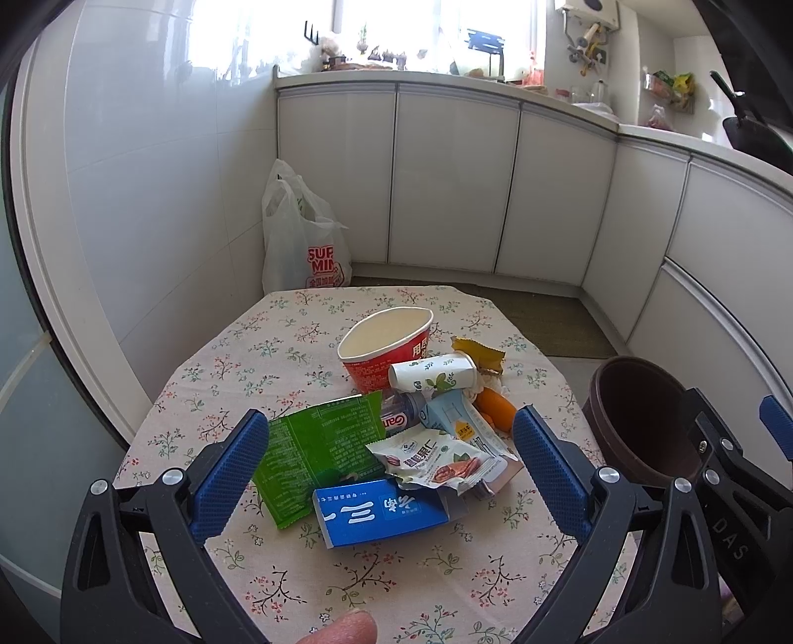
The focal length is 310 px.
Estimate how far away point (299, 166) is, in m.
0.92
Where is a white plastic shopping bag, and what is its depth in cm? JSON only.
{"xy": [302, 238], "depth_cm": 86.5}
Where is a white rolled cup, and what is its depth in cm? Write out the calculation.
Position in the image: (431, 379)
Edge pixels: (390, 384), (476, 367)
Size in pixels = √((476 - 390)² + (384 - 367)²) = 88 px
Physical size ≈ 9.2 cm
Depth = focal length · physical size / size in pixels = 310 · 9.2 / 88 = 32.4 cm
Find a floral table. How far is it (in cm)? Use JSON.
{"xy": [258, 357], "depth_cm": 44.0}
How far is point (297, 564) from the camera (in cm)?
21.0
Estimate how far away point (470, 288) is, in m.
1.17
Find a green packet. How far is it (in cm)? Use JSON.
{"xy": [317, 451], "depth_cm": 26.2}
